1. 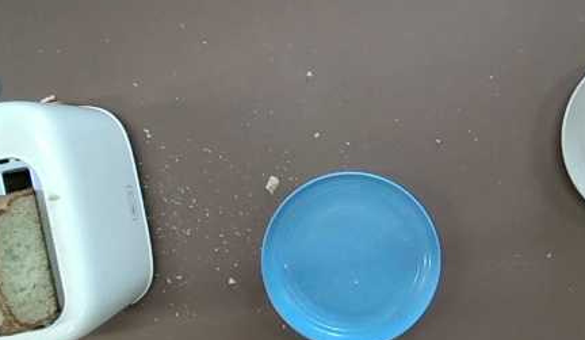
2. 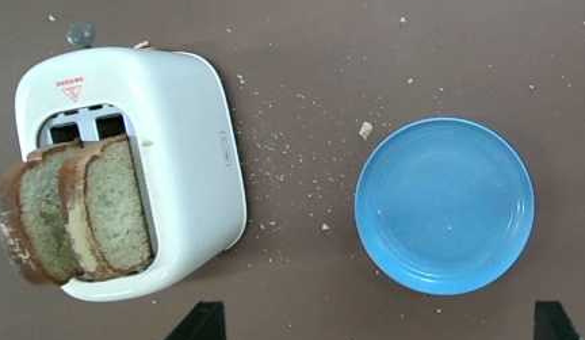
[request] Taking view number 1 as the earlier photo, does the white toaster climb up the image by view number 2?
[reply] Yes
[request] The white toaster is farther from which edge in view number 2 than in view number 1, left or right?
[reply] Left
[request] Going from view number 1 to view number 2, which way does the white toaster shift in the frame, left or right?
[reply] Right
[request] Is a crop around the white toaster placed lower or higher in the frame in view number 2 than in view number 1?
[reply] Higher
